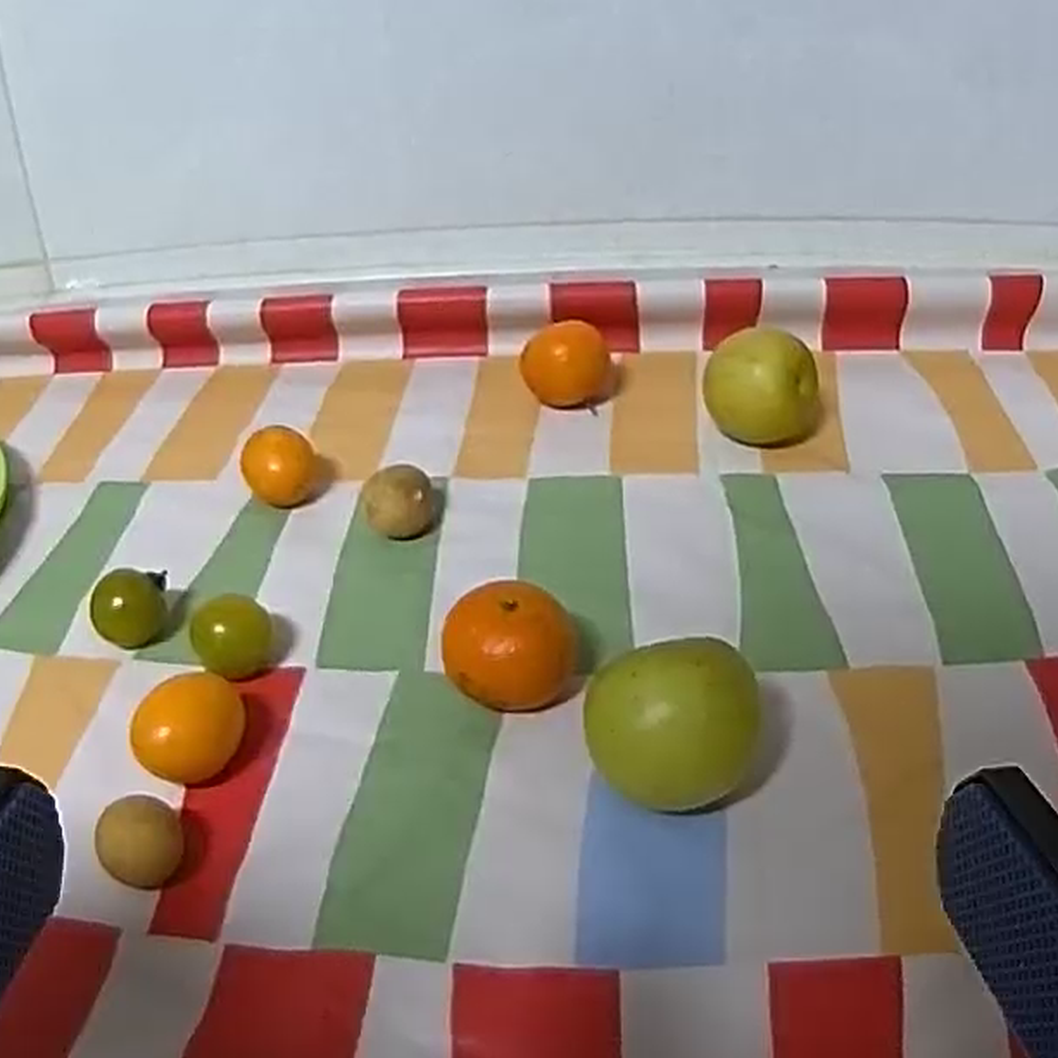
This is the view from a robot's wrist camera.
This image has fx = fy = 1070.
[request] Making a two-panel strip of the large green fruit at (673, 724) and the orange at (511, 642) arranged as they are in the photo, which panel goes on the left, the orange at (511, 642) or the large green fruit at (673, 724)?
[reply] the orange
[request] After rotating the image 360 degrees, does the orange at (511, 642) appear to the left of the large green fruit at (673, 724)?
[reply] yes
